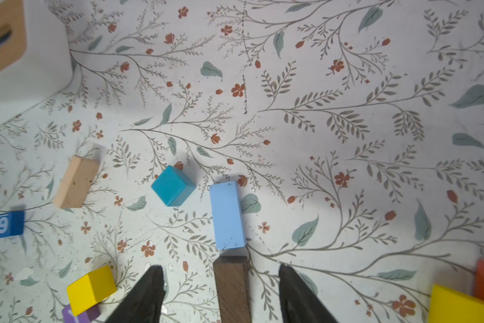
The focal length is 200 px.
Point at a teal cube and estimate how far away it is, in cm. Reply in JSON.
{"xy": [173, 186], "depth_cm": 20.6}
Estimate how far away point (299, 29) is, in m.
0.235
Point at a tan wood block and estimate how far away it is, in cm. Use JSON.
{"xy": [83, 167], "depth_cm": 24.8}
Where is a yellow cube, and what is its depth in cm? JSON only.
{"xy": [93, 288], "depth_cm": 20.7}
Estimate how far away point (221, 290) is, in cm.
19.0
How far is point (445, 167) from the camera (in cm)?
17.8
